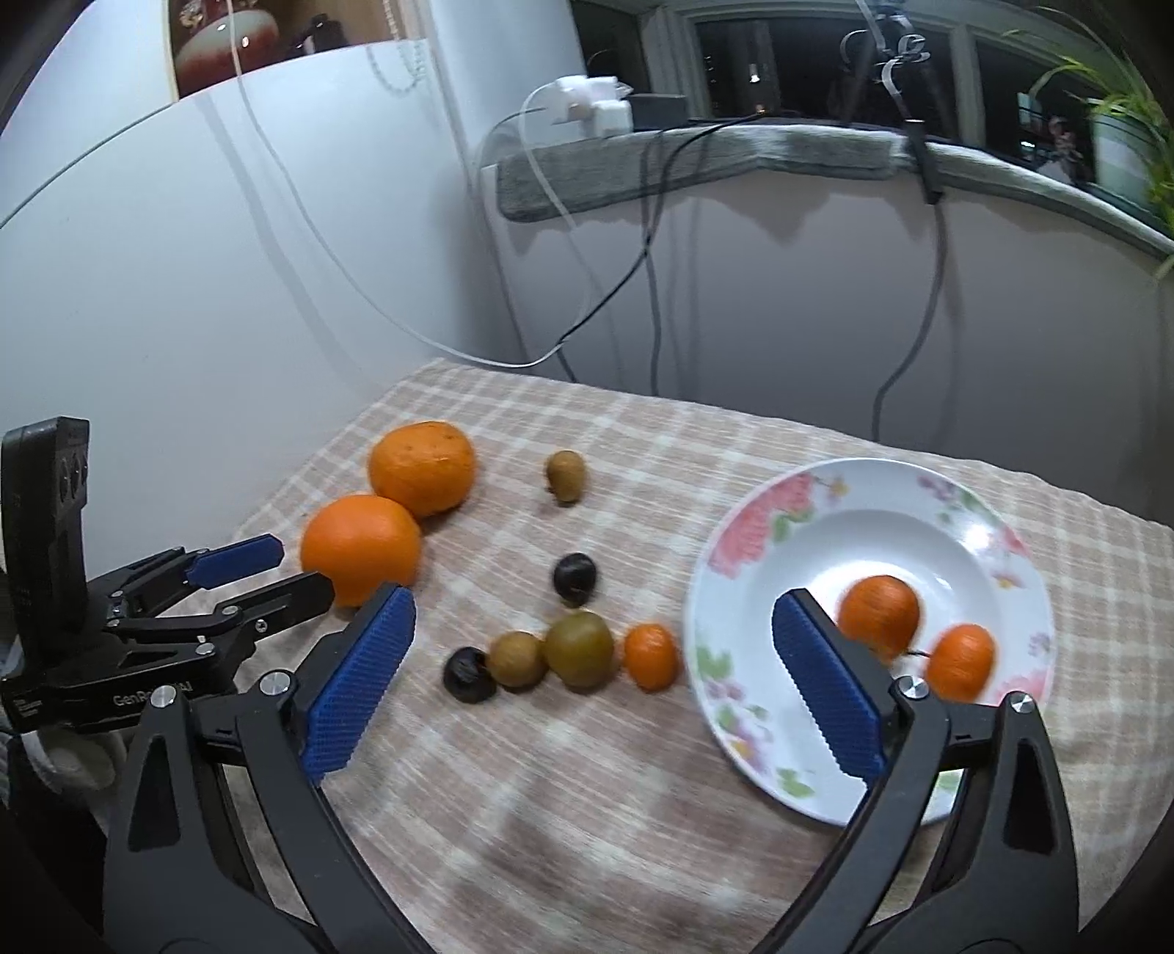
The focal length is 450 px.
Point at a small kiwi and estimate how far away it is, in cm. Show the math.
Pixel: (564, 465)
Opposite edges: (566, 450), (566, 503)
Size in pixels = 503 − 450 = 53 px
True size ≈ 3.2 cm
Depth = focal length × true size / size in pixels = 450 × 3.2 / 53 = 27.2 cm
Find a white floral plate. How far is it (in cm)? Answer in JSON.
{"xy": [829, 525], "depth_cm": 20.3}
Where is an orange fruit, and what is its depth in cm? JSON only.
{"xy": [360, 541], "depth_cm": 21.8}
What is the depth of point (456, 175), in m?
0.447
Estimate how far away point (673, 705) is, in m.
0.173
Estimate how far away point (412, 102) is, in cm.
35.8
